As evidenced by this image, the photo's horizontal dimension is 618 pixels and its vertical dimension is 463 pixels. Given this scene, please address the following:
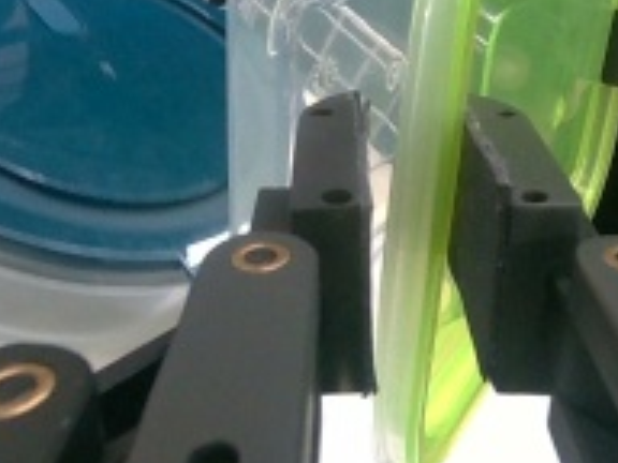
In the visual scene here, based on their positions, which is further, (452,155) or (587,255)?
(452,155)

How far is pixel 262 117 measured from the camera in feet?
0.530

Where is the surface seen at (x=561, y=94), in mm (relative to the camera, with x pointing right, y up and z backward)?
(75, 40, -199)

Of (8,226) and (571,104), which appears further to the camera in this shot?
(571,104)

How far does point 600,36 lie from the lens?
0.654 ft

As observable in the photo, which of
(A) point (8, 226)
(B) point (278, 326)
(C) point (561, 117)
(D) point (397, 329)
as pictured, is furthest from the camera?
(C) point (561, 117)

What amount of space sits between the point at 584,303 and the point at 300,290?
30mm

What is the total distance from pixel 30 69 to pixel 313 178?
160 millimetres

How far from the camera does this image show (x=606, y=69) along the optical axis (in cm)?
20.7

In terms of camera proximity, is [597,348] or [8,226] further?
[8,226]

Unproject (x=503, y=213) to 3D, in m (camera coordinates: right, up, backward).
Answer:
(0.023, 0.002, -0.083)

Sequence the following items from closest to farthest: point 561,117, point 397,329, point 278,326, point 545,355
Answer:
point 278,326
point 545,355
point 397,329
point 561,117

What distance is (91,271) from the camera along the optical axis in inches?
7.37

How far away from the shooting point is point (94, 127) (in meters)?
0.215

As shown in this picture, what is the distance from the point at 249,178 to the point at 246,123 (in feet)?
0.042

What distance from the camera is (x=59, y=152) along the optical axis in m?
0.202

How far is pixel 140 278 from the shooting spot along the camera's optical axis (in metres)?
0.192

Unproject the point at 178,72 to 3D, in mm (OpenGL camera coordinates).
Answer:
(-46, 57, -248)

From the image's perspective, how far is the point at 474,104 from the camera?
0.107m

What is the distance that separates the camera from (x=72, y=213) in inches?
7.54

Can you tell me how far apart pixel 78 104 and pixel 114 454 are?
170mm

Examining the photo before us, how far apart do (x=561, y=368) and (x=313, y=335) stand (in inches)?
1.38

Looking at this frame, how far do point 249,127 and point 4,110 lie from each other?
8.2 centimetres
